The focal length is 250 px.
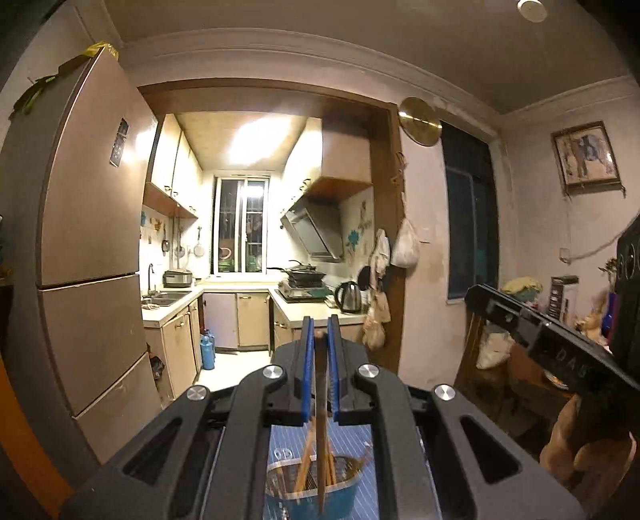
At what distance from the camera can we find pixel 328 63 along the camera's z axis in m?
1.139

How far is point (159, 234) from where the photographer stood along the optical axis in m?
2.329

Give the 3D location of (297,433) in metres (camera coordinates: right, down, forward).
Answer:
(-0.064, 0.431, 0.522)

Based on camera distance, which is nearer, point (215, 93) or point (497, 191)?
point (215, 93)

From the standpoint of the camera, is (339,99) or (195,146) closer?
(339,99)

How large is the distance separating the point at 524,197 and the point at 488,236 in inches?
22.49

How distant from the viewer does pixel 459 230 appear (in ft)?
5.032

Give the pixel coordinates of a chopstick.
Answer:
(320, 440)

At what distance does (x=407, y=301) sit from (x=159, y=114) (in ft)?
6.405

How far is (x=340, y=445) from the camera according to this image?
0.477m

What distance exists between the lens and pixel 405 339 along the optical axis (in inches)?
51.64

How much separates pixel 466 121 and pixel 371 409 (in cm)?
220.8

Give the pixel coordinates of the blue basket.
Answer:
(308, 496)

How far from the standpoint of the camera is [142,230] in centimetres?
188.3

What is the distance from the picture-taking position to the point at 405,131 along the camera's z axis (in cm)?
128.9

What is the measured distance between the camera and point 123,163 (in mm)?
603

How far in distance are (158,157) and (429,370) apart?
234.7 cm

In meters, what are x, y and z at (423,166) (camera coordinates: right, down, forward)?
(0.626, -0.608, 1.337)

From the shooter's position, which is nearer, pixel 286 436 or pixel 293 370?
pixel 293 370
